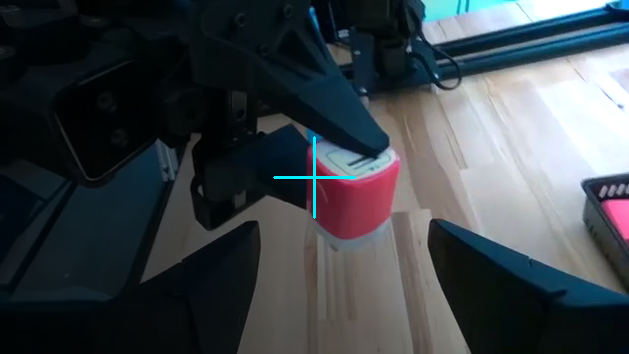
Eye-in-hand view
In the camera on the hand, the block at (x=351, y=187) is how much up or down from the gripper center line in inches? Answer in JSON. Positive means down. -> {"down_in": -0.6}
